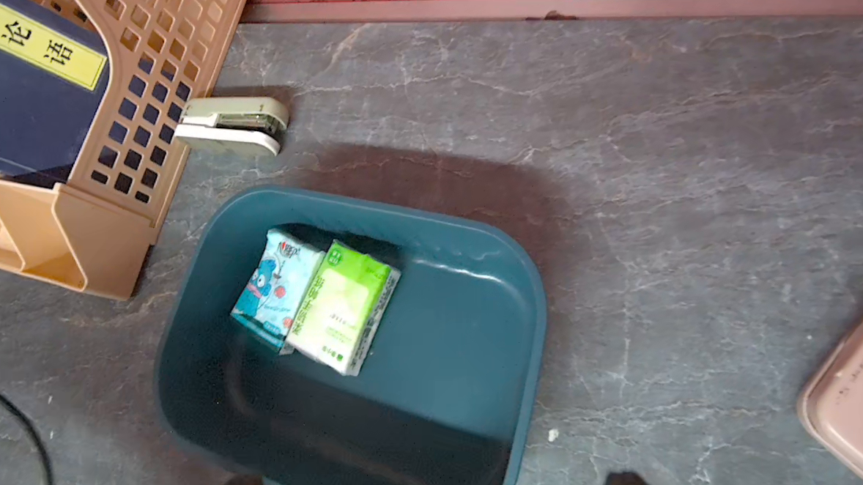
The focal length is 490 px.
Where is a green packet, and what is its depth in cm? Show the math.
Location: (354, 283)
Edge pixels: (306, 291), (376, 324)
Size in the image = sqrt((376 - 306)^2 + (324 - 291)^2) = 77 px
Actual size: about 5.4 cm
Depth = focal length * actual size / size in the image = 490 * 5.4 / 77 = 34.4 cm
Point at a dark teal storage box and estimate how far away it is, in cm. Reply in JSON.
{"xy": [393, 448], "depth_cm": 32.3}
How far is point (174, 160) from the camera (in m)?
0.46
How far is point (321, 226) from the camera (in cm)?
37.8
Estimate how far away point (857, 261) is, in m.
0.28
